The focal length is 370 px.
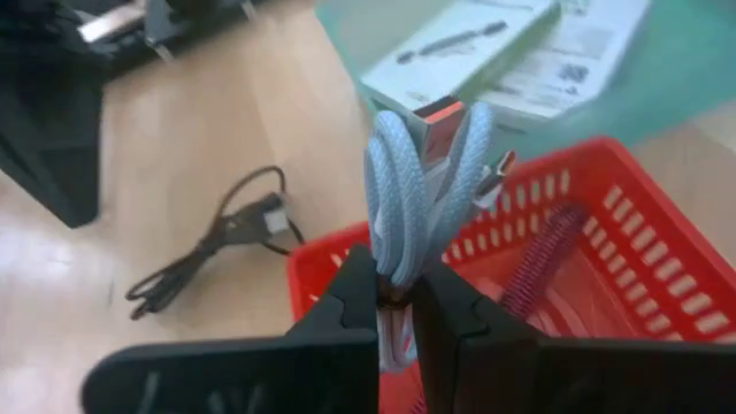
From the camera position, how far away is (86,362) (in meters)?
0.243

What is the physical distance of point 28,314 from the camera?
0.925ft

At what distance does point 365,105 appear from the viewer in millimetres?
290

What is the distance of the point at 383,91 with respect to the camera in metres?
0.255

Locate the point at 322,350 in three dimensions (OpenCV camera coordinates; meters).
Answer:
(-0.004, 0.013, 0.035)

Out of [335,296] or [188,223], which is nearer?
[335,296]

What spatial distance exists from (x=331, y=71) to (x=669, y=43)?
0.242 m

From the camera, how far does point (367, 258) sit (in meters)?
0.091

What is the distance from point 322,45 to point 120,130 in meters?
0.224

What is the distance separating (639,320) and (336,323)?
165 mm

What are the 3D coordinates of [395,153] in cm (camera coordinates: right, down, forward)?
(0.6, -1.2, 7.9)

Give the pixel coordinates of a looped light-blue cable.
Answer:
[416, 189]

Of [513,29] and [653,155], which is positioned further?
[513,29]

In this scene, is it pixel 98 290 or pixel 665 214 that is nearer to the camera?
pixel 665 214

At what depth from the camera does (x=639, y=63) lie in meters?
0.237

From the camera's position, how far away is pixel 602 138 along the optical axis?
0.507 ft

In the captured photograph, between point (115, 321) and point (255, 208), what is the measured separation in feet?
0.433

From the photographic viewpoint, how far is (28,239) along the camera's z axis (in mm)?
329
